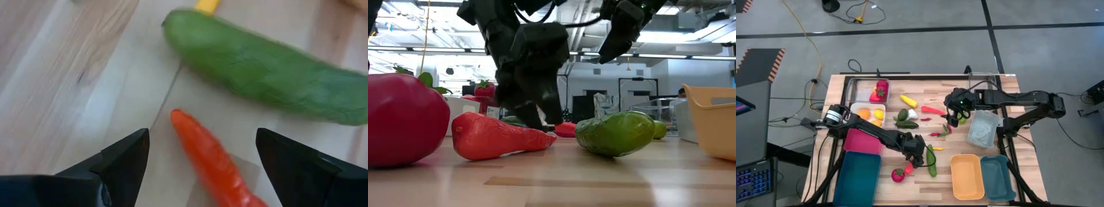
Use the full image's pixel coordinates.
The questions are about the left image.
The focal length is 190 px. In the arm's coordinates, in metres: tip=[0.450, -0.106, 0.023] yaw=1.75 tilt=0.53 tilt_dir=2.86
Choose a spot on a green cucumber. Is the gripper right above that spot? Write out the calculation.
Green cucumber: at (269, 80)
Going straight down, the gripper lands at: (199, 137)
Gap right in the image ≈ 0.038 m
Gap up in the image ≈ 0.034 m
Image right, in the arm's axes = (cos(yaw), sin(yaw)) = (cos(1.75), sin(1.75)) = (-0.178, 0.984)
Image up, in the arm's axes = (-sin(yaw), cos(yaw)) = (-0.984, -0.178)
Move = gap right × image right + gap up × image up = 0.038 × (-0.178, 0.984) + 0.034 × (-0.984, -0.178) = (-0.040, 0.031) m
Target = tip + move = (0.450, -0.106) + (-0.040, 0.031) = (0.410, -0.075) m
Distance to move = √((-0.040)² + 0.031²) = 0.051 m
Lined up (within 0.02 m)? 0.051 ≥ 0.02, so no
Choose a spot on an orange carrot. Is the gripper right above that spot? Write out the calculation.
Orange carrot: at (210, 158)
Going straight down, the gripper lands at: (199, 137)
Gap right in the image ≈ 0.005 m
Gap up in the image ≈ -0.012 m
Image right, in the arm's axes = (cos(yaw), sin(yaw)) = (cos(1.75), sin(1.75)) = (-0.178, 0.984)
Image up, in the arm's axes = (-sin(yaw), cos(yaw)) = (-0.984, -0.178)
Move = gap right × image right + gap up × image up = 0.005 × (-0.178, 0.984) + (-0.012) × (-0.984, -0.178) = (0.011, 0.007) m
Target = tip + move = (0.450, -0.106) + (0.011, 0.007) = (0.461, -0.099) m
Distance to move = √(0.011² + 0.007²) = 0.013 m
Lined up (within 0.02 m)? 0.013 < 0.02, so yes
